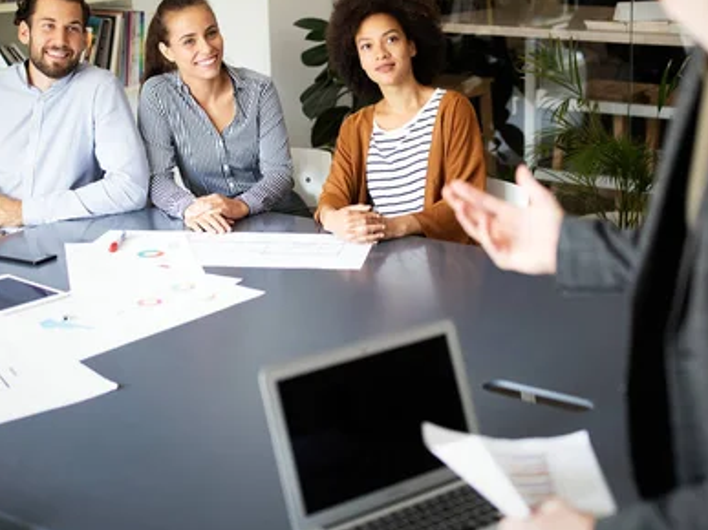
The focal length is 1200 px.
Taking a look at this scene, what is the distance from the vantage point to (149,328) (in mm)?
2305

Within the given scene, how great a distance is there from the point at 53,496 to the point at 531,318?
962 millimetres

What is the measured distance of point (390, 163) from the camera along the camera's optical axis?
339 cm

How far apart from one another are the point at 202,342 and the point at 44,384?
0.30 m

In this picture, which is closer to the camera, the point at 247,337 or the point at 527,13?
the point at 247,337

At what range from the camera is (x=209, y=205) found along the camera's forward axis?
10.1 ft

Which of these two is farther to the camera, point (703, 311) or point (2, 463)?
point (2, 463)

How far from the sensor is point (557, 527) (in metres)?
1.12

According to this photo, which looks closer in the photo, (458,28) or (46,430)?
(46,430)

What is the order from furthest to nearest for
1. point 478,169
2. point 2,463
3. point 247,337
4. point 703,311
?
point 478,169 → point 247,337 → point 2,463 → point 703,311

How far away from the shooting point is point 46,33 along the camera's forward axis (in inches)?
139

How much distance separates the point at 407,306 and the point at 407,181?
3.49 feet

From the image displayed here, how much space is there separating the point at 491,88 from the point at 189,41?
1.90 m

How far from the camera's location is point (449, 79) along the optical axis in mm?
5151

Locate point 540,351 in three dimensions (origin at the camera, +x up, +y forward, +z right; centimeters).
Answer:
(-15, 207, 32)

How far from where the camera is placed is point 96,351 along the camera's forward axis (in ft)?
7.20

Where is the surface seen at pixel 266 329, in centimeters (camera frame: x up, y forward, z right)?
(-12, 226, -16)

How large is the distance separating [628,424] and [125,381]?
1071 millimetres

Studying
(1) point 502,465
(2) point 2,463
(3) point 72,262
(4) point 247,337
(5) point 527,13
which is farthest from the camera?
(5) point 527,13

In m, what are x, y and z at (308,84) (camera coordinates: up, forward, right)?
(0.76, 5.07, -0.19)

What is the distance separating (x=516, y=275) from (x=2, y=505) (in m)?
1.21

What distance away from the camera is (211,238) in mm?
2955

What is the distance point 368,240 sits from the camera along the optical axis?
9.27 feet
